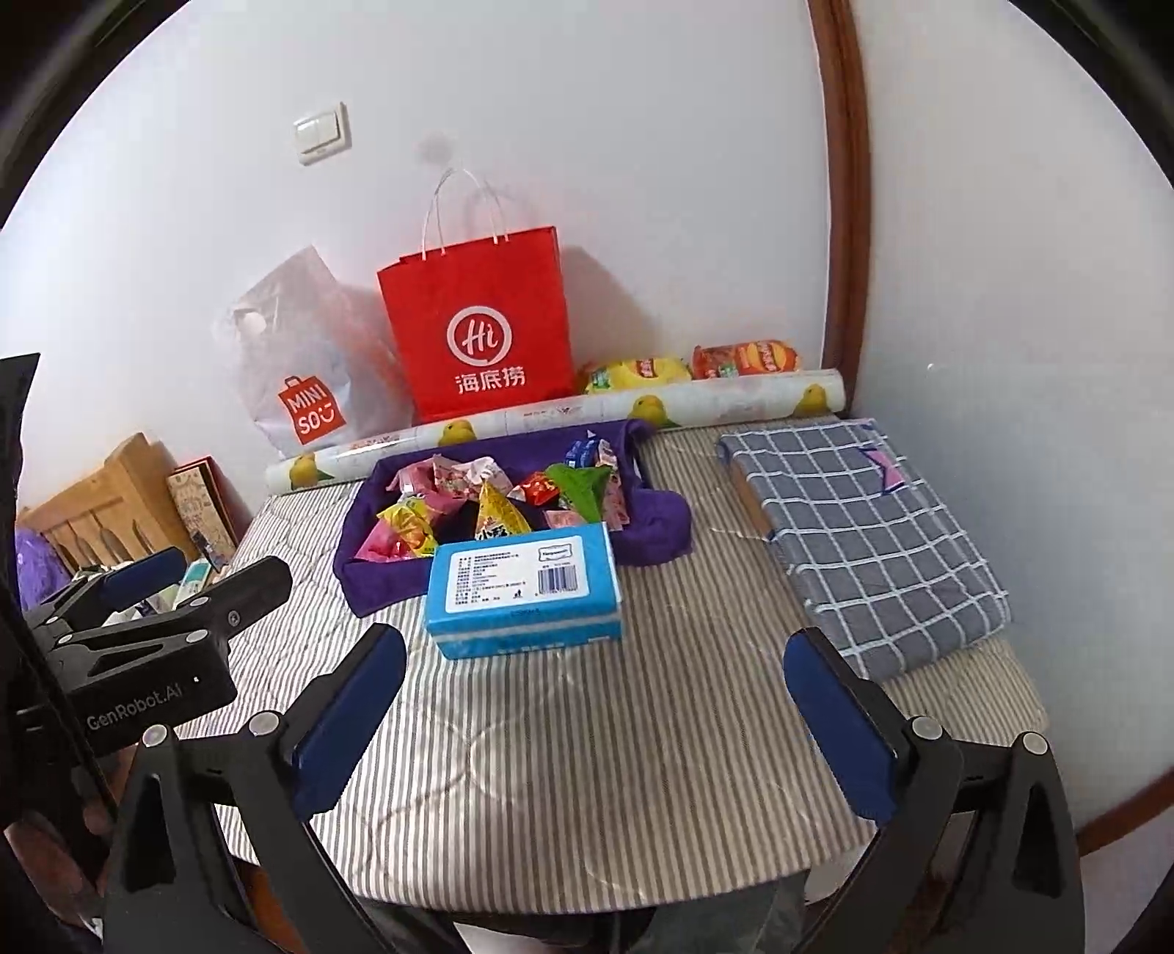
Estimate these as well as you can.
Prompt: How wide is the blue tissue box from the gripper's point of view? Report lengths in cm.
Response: 9.6 cm

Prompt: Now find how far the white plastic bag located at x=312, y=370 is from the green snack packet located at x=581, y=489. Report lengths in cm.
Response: 40.3 cm

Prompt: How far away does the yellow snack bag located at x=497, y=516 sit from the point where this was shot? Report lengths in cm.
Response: 43.9 cm

